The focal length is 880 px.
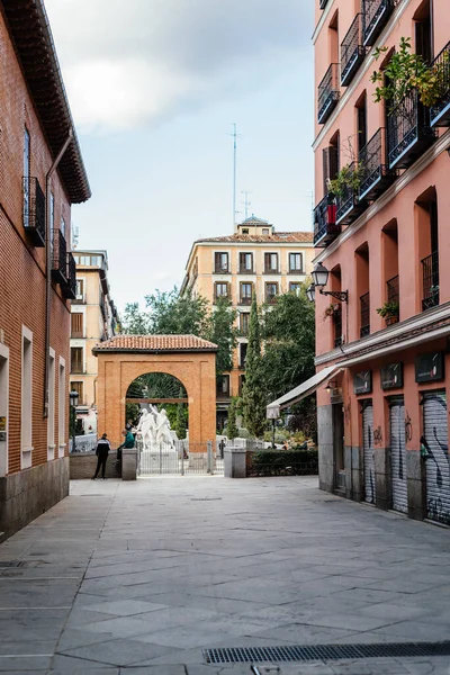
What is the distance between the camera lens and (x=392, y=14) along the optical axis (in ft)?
55.1

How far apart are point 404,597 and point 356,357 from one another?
10.4 metres

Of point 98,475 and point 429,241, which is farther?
point 98,475

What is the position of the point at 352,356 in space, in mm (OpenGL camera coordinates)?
(2755, -400, -19000)

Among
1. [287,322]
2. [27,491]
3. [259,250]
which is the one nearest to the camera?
[27,491]

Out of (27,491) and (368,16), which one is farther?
(368,16)

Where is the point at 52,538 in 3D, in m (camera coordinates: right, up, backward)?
(-2.64, -3.07, -13.48)

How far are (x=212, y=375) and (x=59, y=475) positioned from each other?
53.2ft

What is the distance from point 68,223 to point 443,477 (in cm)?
1323

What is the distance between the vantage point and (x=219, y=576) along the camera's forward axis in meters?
9.63

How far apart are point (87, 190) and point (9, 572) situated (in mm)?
15076

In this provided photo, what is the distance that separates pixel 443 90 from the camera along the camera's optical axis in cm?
1159

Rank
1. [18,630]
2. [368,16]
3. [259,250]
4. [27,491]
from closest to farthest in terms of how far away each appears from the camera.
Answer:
[18,630] → [27,491] → [368,16] → [259,250]

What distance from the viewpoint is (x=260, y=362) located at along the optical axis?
49969 mm

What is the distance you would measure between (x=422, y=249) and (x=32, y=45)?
7.54 meters

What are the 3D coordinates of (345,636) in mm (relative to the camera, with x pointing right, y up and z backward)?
(923, -2279, -6719)

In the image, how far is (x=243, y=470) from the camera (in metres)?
29.3

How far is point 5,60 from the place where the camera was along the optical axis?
13.5m

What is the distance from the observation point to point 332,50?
22.6 meters

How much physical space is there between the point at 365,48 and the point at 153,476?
58.4 ft

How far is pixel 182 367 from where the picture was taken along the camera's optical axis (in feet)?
120

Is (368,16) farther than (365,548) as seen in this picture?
Yes

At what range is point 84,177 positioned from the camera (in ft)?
74.6
